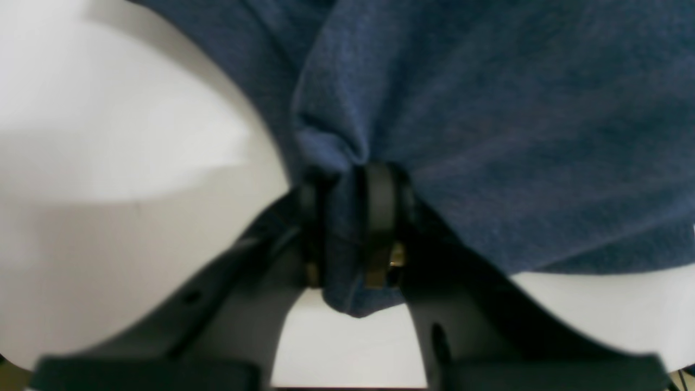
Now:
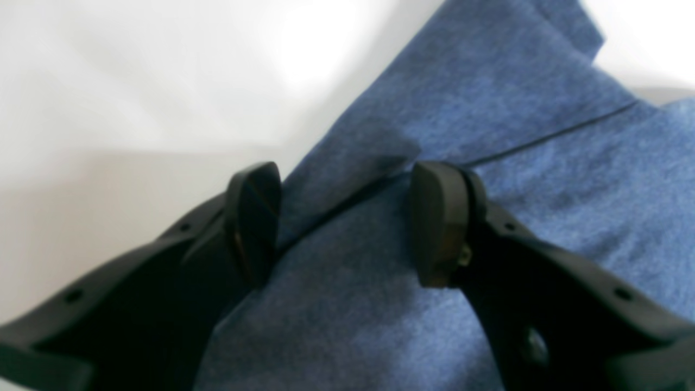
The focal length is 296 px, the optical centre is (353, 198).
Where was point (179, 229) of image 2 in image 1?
on the gripper
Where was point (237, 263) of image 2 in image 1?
on the gripper
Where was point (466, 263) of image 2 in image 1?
on the gripper
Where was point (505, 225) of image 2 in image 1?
on the gripper
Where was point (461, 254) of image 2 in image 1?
on the gripper
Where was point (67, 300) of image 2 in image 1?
on the gripper
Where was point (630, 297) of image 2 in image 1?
on the gripper
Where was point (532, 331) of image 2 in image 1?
on the gripper
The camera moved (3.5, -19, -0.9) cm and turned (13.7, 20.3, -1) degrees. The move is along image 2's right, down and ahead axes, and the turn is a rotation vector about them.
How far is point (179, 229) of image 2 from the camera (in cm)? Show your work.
Match in image 1: it moves with the camera, so can't triangulate
Depth ~ 7.7 cm
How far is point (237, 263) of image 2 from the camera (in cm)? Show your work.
Match in image 1: it moves with the camera, so can't triangulate
Depth ~ 8.5 cm
